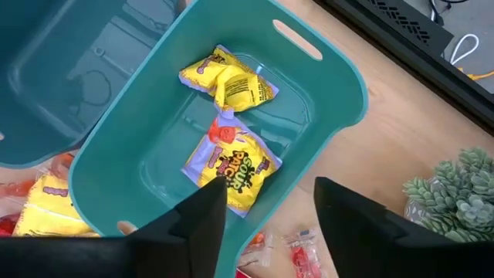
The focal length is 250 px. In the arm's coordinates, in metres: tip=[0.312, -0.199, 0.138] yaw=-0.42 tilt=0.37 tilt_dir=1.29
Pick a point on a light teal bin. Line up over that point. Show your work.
Light teal bin: at (340, 73)
Going straight down, the gripper lands at: (266, 162)
Gap right in the picture ≈ 0.054 m
Gap up in the picture ≈ 0.068 m
Picture right, in the arm's axes = (cos(yaw), sin(yaw)) = (cos(-0.42), sin(-0.42)) = (0.913, -0.408)
Picture up, in the arm's axes = (-sin(yaw), cos(yaw)) = (0.408, 0.913)
Move = gap right * picture right + gap up * picture up = 0.054 * (0.913, -0.408) + 0.068 * (0.408, 0.913) = (0.077, 0.040) m
Target = tip + move = (0.312, -0.199) + (0.077, 0.040) = (0.389, -0.159) m
Length of the move = sqrt(0.077^2 + 0.040^2) = 0.087 m
Already lined up (within 0.02 m)? 0.087 >= 0.02, so no
